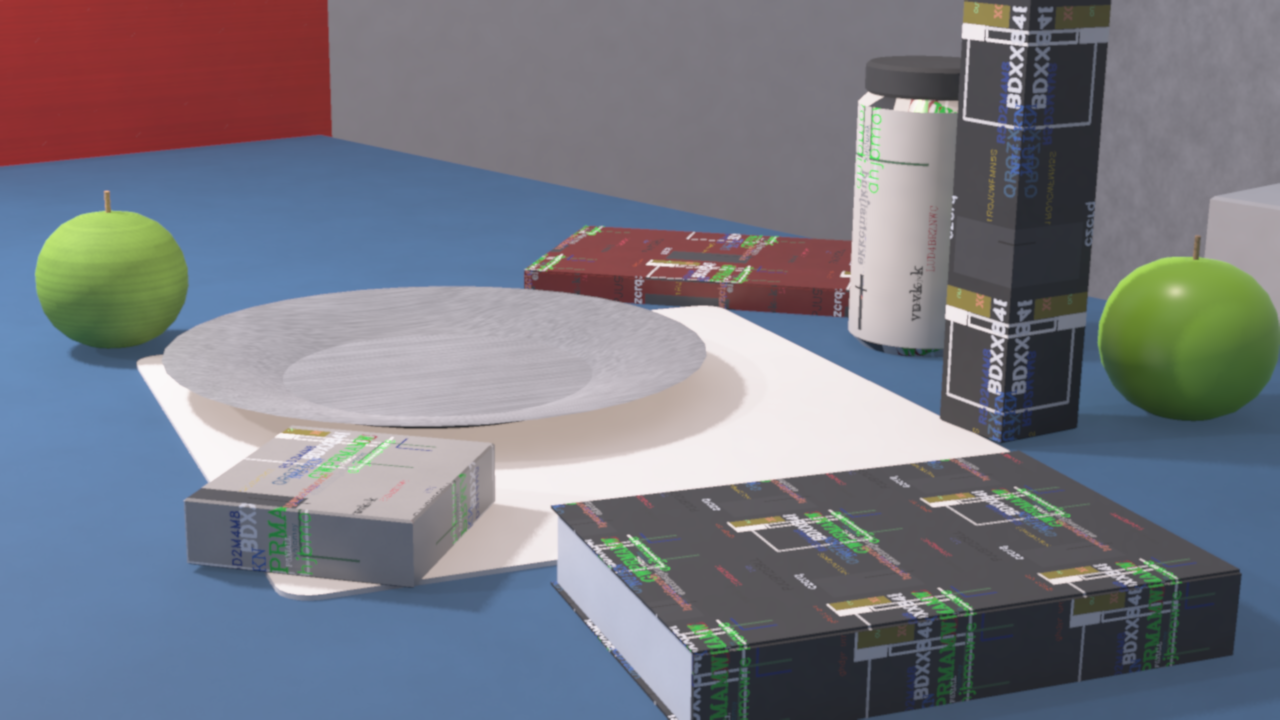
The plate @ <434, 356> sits 0.840m from the camera.
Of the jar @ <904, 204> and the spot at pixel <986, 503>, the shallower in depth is the spot at pixel <986, 503>.
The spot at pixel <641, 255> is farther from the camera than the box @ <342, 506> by 0.438m.
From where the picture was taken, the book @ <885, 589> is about 0.517m away.
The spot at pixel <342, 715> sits 0.497m from the camera.
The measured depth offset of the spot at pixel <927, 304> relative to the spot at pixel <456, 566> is 0.261m.
